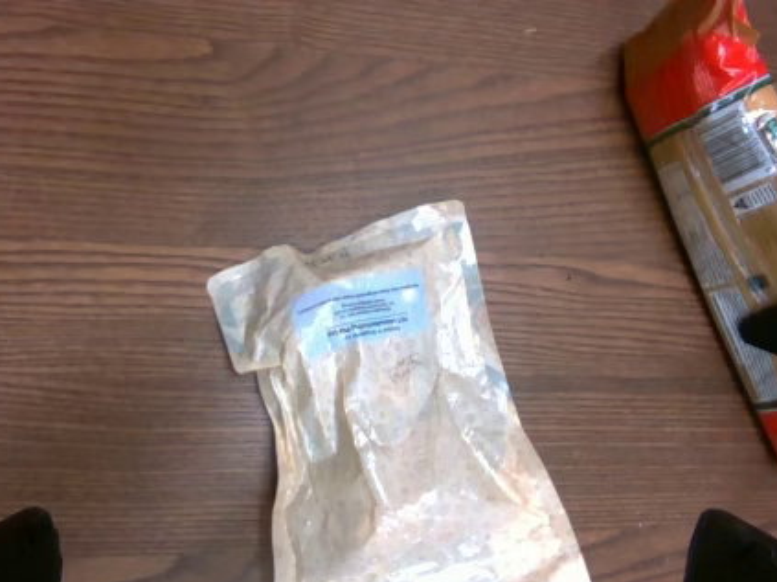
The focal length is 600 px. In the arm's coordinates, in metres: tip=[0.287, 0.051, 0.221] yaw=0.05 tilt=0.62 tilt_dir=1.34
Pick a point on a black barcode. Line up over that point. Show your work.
Black barcode: pixel (741, 164)
Spot straight below the gripper: (278, 454)
Offset right in the image ≈ 0.246 m
Offset up in the image ≈ 0.160 m
Image right, in the arm's axes = (cos(yaw), sin(yaw)) = (cos(0.05), sin(0.05)) = (0.999, 0.050)
Image up, in the arm's axes = (-sin(yaw), cos(yaw)) = (-0.050, 0.999)
Move = offset right · image right + offset up · image up = 0.246 · (0.999, 0.050) + 0.160 · (-0.050, 0.999) = (0.238, 0.172) m
New position = tip + move = (0.287, 0.051) + (0.238, 0.172) = (0.525, 0.223) m
Distance to move = √(0.238² + 0.172²) = 0.294 m
Lined up already (within 0.02 m)? 0.294 ≥ 0.02, so no
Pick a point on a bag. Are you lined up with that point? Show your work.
Bag: pixel (430, 562)
Spot straight below the gripper: (278, 454)
Offset right in the image ≈ 0.077 m
Offset up in the image ≈ -0.052 m
Image right, in the arm's axes = (cos(yaw), sin(yaw)) = (cos(0.05), sin(0.05)) = (0.999, 0.050)
Image up, in the arm's axes = (-sin(yaw), cos(yaw)) = (-0.050, 0.999)
Move = offset right · image right + offset up · image up = 0.077 · (0.999, 0.050) + (-0.052) · (-0.050, 0.999) = (0.080, -0.048) m
New position = tip + move = (0.287, 0.051) + (0.080, -0.048) = (0.367, 0.003) m
Distance to move = √(0.080² + (-0.048)²) = 0.093 m
Lined up (within 0.02 m)? 0.093 ≥ 0.02, so no
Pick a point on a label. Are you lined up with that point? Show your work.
Label: pixel (366, 309)
Spot straight below the gripper: (278, 454)
Offset right in the image ≈ 0.042 m
Offset up in the image ≈ 0.075 m
Image right, in the arm's axes = (cos(yaw), sin(yaw)) = (cos(0.05), sin(0.05)) = (0.999, 0.050)
Image up, in the arm's axes = (-sin(yaw), cos(yaw)) = (-0.050, 0.999)
Move = offset right · image right + offset up · image up = 0.042 · (0.999, 0.050) + 0.075 · (-0.050, 0.999) = (0.038, 0.077) m
New position = tip + move = (0.287, 0.051) + (0.038, 0.077) = (0.325, 0.128) m
Distance to move = √(0.038² + 0.077²) = 0.086 m
Lined up (within 0.02 m)? 0.086 ≥ 0.02, so no
